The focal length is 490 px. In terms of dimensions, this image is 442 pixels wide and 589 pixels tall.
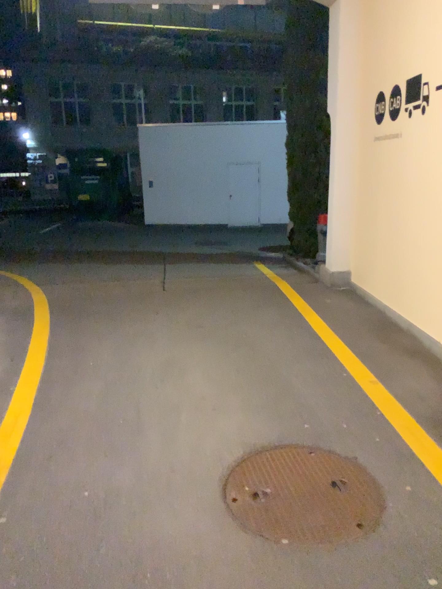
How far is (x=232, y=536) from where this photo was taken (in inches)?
79.6

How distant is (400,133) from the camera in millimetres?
4449

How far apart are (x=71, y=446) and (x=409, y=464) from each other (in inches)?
71.3

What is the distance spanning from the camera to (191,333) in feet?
14.8

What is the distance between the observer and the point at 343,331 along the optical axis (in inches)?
175

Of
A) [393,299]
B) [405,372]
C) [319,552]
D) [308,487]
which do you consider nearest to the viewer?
[319,552]

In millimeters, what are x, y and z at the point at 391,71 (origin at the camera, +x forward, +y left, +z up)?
(4551, -1604, 2030)

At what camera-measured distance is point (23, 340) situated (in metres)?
4.47

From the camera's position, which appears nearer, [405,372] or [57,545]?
[57,545]

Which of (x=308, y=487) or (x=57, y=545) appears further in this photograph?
(x=308, y=487)

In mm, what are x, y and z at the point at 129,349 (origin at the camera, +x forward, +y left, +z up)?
(4148, 778, -527)

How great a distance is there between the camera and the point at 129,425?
293 centimetres

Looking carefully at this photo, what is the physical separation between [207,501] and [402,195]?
134 inches

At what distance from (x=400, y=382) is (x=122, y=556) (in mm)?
2274

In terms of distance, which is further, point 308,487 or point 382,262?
point 382,262

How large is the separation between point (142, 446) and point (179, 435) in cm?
23

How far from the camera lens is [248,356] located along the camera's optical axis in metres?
3.97

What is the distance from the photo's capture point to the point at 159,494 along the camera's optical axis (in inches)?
90.4

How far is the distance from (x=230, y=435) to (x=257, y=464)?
0.34 meters

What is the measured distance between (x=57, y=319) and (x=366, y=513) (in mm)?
3680

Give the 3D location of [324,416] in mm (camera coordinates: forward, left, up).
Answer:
(2988, -643, -790)

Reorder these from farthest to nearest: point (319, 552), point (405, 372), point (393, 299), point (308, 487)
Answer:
point (393, 299) → point (405, 372) → point (308, 487) → point (319, 552)

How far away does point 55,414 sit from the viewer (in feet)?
10.1
